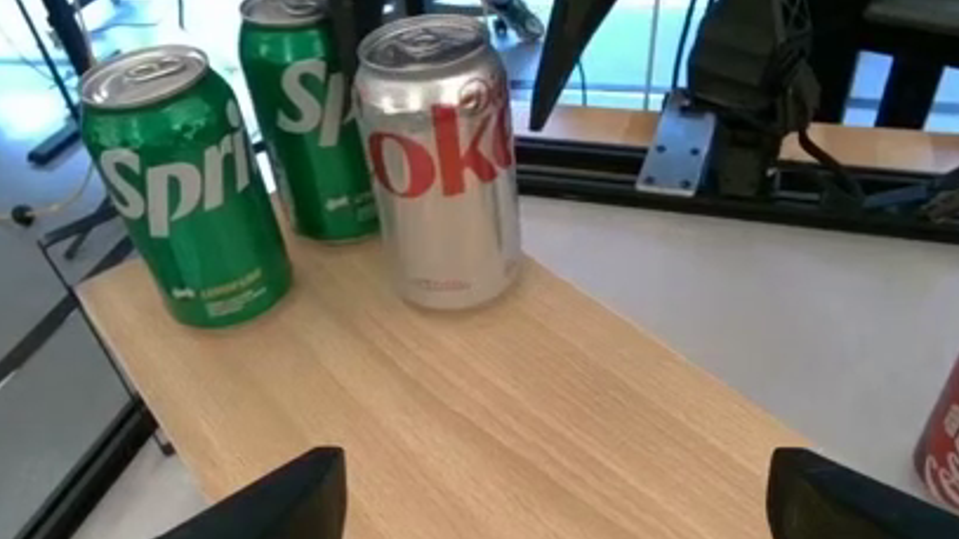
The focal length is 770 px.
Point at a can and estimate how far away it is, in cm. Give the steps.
Location: (439, 156)
Edges: (416, 18), (474, 306)
Span in the image = √((474 − 416)² + (306 − 18)²) = 294 px
Physical span ≈ 12.8 cm
Distance from the camera = focal length × physical span / span in the image = 770 × 12.8 / 294 = 33.5 cm
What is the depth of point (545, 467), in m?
0.306
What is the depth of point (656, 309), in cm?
57.7
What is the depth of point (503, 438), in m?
0.319
